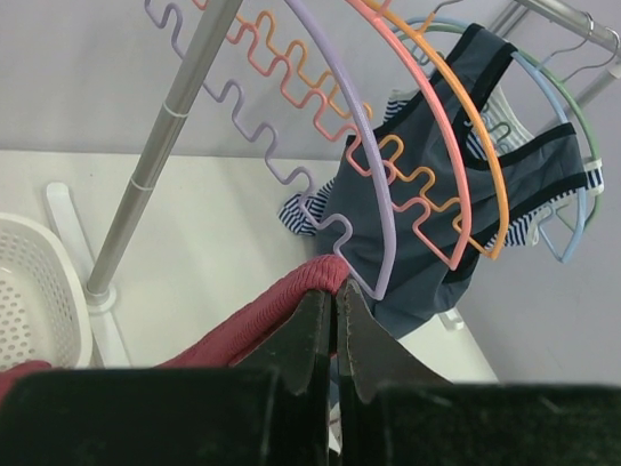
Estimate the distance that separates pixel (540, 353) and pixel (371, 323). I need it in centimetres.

91.2 cm

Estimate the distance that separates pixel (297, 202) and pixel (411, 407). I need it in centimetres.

85.0 cm

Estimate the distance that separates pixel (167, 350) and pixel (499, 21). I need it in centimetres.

85.7 cm

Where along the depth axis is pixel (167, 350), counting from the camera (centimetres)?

61.7 cm

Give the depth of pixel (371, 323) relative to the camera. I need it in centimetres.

10.2 cm

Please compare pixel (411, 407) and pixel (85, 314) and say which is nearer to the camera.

pixel (411, 407)

